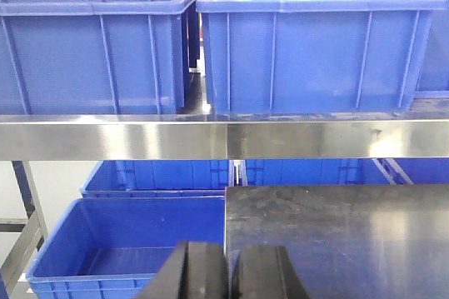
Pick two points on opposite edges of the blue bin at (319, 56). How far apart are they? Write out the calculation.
Physical size ≈ 31.6 cm
Opposite edges: (206, 56), (422, 56)
Apparent size = 422 - 206 = 216 px
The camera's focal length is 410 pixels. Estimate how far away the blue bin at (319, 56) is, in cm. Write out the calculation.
Distance from the camera = focal length · physical size / apparent size = 410 · 31.6 / 216 = 60.0 cm
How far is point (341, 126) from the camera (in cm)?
58.2
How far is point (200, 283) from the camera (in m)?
0.099
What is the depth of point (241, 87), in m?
0.625
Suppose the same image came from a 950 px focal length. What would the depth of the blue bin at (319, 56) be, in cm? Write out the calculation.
Distance from the camera = focal length · physical size / apparent size = 950 · 31.6 / 216 = 139.0 cm
